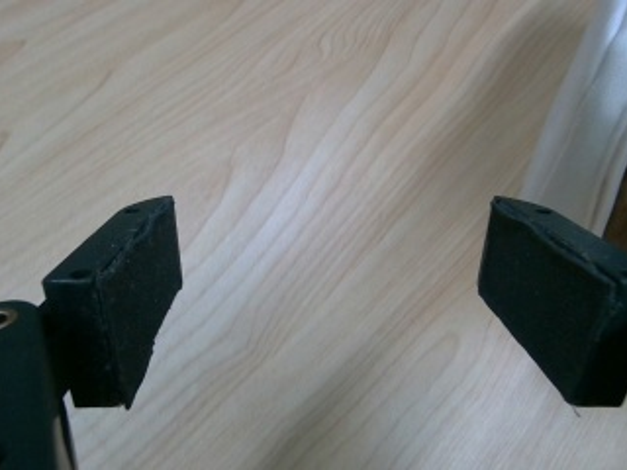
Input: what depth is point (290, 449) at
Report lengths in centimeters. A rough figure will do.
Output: 14 cm
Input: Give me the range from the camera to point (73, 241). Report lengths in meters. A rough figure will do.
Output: 0.18 m
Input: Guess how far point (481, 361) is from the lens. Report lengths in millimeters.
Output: 164 mm
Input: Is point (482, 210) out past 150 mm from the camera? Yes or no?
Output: yes
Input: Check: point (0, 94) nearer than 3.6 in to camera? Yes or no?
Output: no
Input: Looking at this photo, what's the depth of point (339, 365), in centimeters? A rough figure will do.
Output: 16 cm
